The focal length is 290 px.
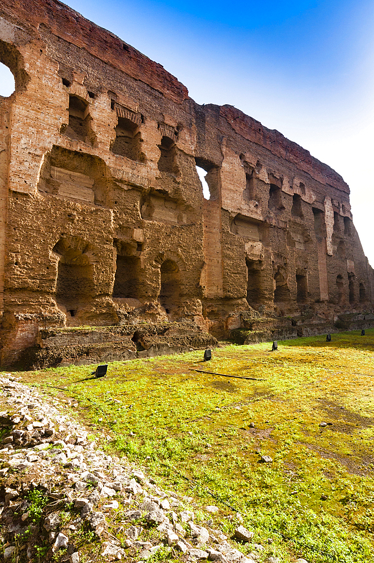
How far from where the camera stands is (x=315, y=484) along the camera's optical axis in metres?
2.04

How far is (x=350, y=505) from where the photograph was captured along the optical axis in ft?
5.99

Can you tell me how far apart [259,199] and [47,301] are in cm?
1089

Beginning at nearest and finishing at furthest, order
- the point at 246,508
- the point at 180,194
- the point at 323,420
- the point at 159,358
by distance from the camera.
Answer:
the point at 246,508
the point at 323,420
the point at 159,358
the point at 180,194

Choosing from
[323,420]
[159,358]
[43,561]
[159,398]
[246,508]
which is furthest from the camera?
[159,358]

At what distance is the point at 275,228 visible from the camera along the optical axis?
48.4ft

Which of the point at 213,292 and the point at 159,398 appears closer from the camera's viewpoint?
the point at 159,398

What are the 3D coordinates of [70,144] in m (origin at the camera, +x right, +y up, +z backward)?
(-3.28, 3.84, -8.05)

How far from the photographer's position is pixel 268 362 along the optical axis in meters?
6.74

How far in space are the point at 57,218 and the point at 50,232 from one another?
0.43 metres

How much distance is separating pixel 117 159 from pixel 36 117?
2.35 meters

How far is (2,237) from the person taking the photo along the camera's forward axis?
6.70m

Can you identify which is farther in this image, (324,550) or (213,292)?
(213,292)

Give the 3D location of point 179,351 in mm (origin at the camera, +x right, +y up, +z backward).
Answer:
(-209, -2061, -8484)

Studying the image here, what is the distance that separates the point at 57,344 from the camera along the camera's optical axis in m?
6.34

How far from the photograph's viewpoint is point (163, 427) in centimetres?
301

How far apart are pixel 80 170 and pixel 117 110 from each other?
2.55 meters

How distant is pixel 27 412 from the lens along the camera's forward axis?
9.92ft

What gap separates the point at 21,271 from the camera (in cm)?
681

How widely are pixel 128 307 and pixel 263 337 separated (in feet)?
18.1

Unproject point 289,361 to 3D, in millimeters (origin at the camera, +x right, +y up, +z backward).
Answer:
(2482, -1925, -6914)

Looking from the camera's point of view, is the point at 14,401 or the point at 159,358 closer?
the point at 14,401

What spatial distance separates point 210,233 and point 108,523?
10.7m
